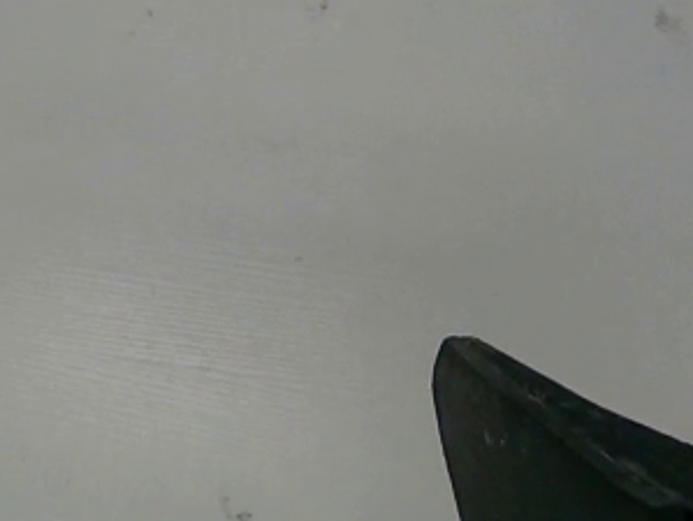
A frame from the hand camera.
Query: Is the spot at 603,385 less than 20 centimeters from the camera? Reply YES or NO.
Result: NO
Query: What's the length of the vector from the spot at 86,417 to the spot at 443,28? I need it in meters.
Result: 0.282 meters
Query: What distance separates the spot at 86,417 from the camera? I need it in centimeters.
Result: 42.9 centimeters
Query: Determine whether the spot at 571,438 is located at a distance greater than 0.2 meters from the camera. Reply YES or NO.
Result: NO
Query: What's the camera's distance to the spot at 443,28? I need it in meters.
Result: 0.508 meters
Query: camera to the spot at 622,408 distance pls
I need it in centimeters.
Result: 47.4 centimeters
